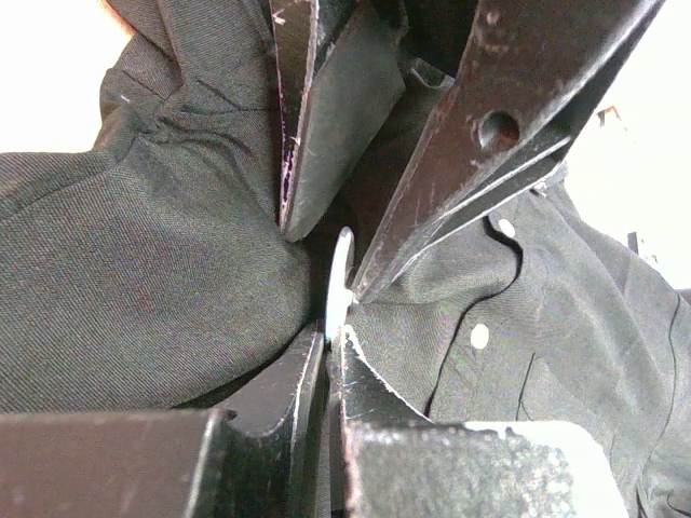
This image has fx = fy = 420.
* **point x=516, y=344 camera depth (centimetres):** 23.1
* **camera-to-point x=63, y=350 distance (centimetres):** 9.7
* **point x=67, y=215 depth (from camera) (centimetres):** 10.0
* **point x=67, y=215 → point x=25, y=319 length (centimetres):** 2.6
